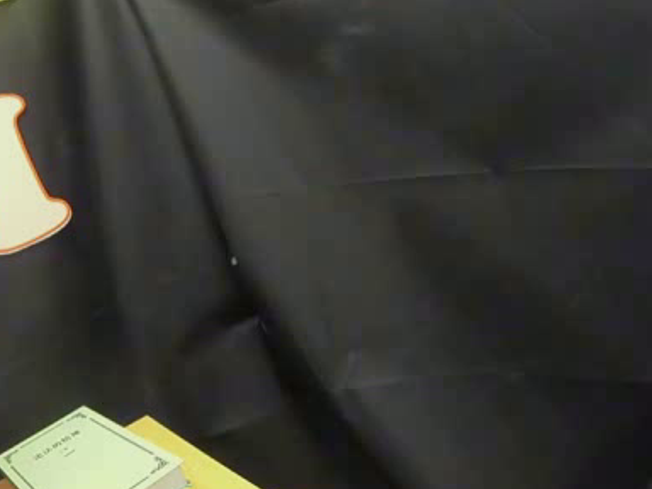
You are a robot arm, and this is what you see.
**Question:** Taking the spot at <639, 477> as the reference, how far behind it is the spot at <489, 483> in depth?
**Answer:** approx. 9.7 centimeters

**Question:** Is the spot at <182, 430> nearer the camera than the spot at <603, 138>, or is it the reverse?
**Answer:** the spot at <603, 138>

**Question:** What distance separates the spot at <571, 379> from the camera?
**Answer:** approx. 66.4 centimeters

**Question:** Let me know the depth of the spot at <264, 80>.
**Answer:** approx. 78.9 centimeters

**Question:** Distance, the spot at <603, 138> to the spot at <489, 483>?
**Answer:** approx. 57.0 centimeters

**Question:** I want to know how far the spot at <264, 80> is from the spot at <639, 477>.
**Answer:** approx. 85.6 centimeters

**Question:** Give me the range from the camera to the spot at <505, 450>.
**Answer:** approx. 71.3 centimeters

